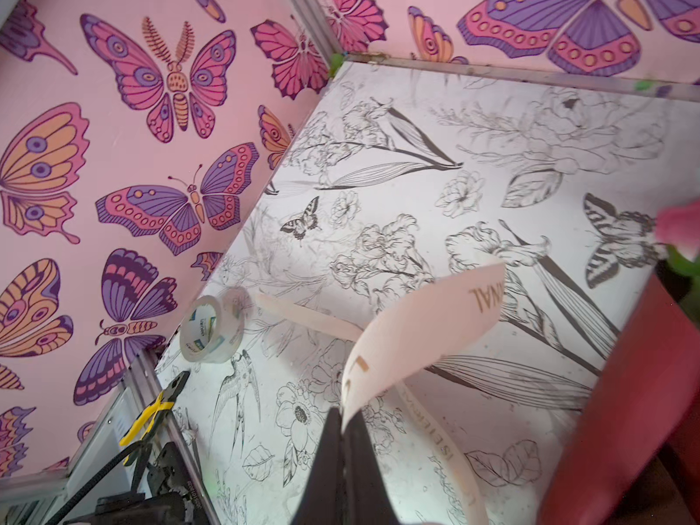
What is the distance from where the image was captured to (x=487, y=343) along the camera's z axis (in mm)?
328

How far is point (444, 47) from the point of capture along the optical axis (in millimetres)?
472

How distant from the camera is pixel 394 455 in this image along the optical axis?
33.8 cm

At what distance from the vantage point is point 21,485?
55.1 cm

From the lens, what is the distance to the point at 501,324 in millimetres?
326

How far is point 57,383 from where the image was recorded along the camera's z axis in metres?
0.536

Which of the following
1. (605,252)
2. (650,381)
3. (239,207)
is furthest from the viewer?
(239,207)

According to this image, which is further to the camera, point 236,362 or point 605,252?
point 236,362

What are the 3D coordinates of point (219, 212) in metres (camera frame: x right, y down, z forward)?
(-0.277, -0.100, 0.615)

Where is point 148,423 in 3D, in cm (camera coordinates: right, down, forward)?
(-36.3, 27.0, 52.6)

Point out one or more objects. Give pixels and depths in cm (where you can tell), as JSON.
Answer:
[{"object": "ribbon", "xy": [425, 327]}, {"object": "tape roll", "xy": [211, 329]}, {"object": "pliers", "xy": [152, 409], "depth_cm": 52.6}, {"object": "bouquet", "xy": [638, 395], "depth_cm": 22.2}]

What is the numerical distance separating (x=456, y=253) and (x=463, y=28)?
0.312 meters

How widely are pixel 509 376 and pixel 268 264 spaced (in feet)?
1.281

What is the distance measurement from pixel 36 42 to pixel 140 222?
0.254m

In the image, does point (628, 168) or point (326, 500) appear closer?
point (326, 500)

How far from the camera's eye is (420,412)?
0.328 metres

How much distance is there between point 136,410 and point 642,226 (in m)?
0.807

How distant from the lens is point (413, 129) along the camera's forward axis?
46.0 cm
